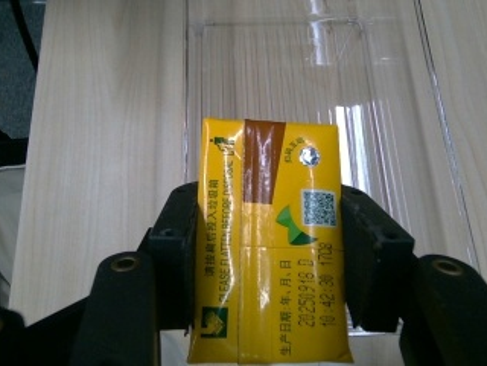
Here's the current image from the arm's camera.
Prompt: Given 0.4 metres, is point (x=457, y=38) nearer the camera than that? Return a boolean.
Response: true

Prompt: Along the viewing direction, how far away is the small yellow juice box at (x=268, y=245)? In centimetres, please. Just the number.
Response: 7.2

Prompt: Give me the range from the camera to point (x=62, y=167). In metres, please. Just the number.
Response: 0.261

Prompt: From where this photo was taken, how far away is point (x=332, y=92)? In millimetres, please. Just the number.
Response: 289

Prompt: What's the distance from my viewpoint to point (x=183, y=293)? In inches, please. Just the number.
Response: 2.5

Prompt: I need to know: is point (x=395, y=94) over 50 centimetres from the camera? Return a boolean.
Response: false

